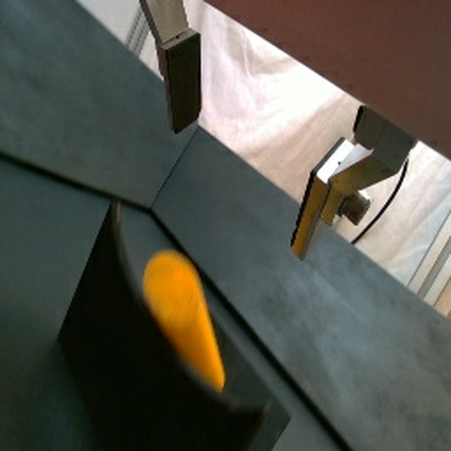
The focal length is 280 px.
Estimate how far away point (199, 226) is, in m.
0.442
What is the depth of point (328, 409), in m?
0.294
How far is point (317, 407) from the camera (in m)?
0.295
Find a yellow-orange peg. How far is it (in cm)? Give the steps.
Position in the image: (171, 286)
Edges: (162, 328), (208, 315)
Size in pixels = √((208 - 162)² + (328 - 315)²) = 48 px
True size ≈ 2.4 cm
Distance from the camera = focal length · true size / size in pixels = 280 · 2.4 / 48 = 14.0 cm
